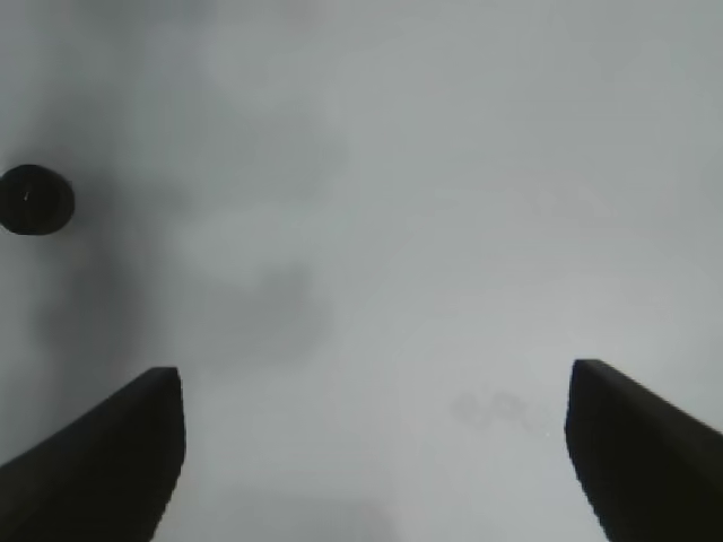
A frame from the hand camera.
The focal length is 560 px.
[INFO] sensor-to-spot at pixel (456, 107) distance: 44 centimetres
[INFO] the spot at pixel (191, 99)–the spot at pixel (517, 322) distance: 30 centimetres
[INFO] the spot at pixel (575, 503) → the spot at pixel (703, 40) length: 47 centimetres
